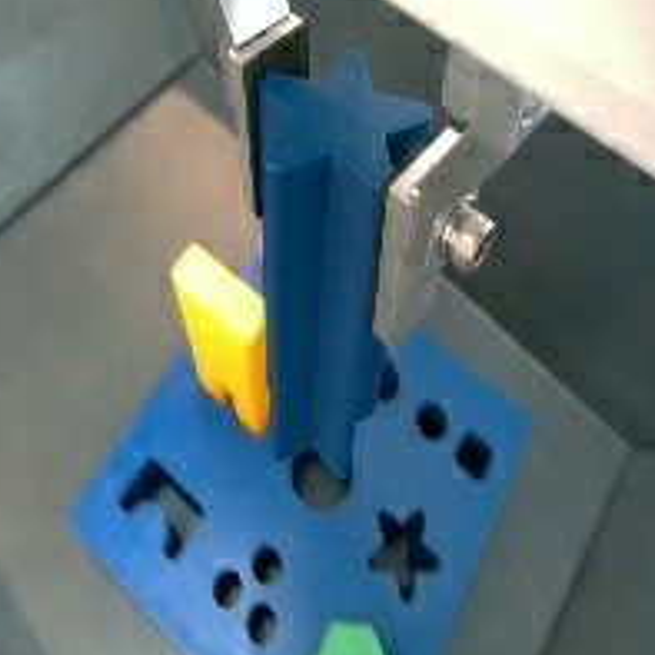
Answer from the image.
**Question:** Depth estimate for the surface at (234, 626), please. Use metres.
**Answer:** Its depth is about 0.309 metres.

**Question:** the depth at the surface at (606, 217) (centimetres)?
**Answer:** The surface at (606, 217) sits about 36.2 centimetres away.

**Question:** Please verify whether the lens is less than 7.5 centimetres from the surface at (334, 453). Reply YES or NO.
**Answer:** NO

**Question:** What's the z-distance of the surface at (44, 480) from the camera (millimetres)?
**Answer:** Its depth is about 384 millimetres.

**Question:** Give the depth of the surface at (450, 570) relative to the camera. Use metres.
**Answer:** I'd estimate 0.330 metres.

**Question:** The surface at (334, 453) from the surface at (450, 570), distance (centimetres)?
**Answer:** 19.3 centimetres

